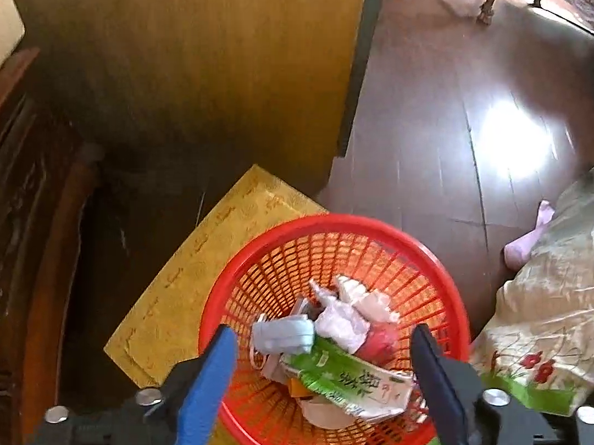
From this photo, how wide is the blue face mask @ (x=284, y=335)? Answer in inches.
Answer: 1.4
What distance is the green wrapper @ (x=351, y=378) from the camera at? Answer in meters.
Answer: 0.309
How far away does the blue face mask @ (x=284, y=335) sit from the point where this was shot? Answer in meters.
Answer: 0.318
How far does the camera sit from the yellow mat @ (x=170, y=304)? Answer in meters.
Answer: 0.420
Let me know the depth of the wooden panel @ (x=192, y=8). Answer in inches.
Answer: 11.8
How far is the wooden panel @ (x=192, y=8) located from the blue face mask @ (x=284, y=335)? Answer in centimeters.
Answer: 37.8
